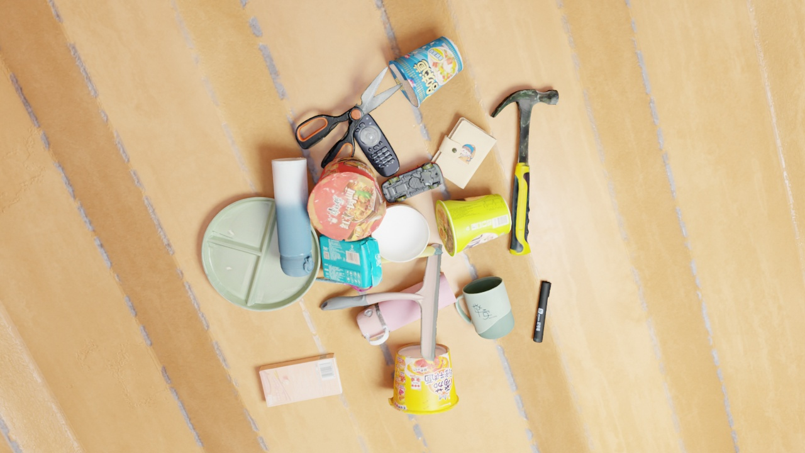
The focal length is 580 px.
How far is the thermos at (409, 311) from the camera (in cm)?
114.5
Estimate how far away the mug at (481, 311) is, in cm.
116.4
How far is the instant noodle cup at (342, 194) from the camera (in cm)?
106.1
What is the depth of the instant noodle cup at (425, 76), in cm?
104.5
